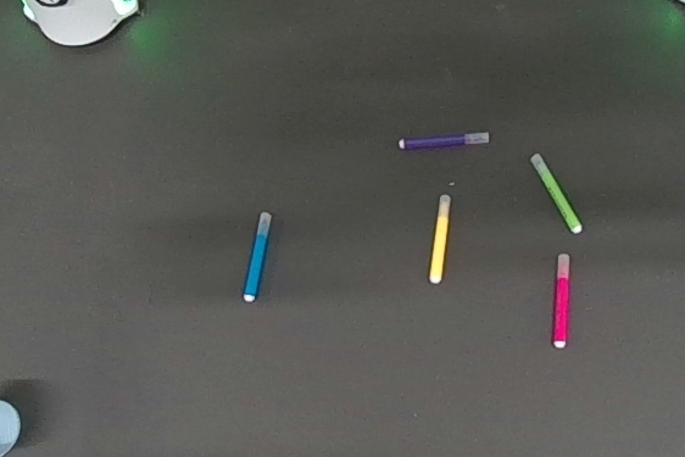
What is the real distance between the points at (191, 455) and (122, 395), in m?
0.127
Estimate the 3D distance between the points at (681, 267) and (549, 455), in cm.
32.1
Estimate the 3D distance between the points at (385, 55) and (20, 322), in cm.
66.1
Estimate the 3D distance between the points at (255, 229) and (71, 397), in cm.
33.6
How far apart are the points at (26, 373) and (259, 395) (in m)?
0.320
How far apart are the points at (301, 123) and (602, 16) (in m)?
0.500
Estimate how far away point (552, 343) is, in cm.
106.4
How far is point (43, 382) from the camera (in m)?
1.074
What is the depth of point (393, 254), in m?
1.124
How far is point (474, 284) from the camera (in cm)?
110.3
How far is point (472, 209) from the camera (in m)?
1.142
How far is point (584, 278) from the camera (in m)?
1.096
